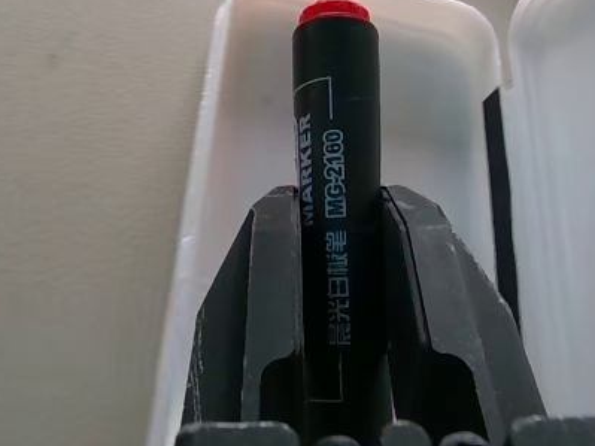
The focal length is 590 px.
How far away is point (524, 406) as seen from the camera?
0.076m

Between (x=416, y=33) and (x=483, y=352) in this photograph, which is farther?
(x=416, y=33)

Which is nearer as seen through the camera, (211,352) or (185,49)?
(211,352)

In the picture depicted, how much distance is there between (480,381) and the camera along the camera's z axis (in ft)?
0.256

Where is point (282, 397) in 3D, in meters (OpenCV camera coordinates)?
(-0.002, 0.023, 0.081)

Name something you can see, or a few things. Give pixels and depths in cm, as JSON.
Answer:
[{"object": "black marker", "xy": [333, 190], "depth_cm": 11.5}]

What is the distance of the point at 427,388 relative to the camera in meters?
0.086

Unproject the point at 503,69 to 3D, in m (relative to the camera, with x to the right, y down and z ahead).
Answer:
(0.070, -0.053, 0.198)

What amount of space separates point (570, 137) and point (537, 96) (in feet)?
0.065

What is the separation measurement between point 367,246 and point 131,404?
0.071 metres

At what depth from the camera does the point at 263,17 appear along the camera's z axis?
0.181 metres

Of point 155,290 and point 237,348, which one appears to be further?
point 155,290

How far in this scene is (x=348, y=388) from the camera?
110 mm

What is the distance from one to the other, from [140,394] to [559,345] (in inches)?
4.00

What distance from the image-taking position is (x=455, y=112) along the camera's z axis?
7.23 inches

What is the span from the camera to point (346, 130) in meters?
0.116

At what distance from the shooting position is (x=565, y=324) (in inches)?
5.73

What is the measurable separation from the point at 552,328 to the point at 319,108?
8.2 cm
